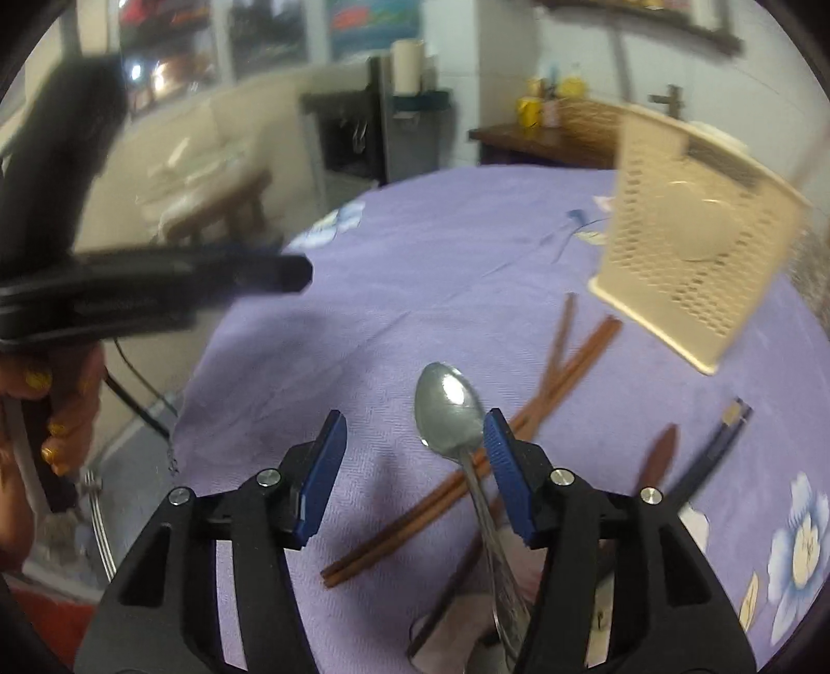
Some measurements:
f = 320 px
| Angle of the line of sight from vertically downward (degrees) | 43 |
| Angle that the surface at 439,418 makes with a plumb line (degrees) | 70 |
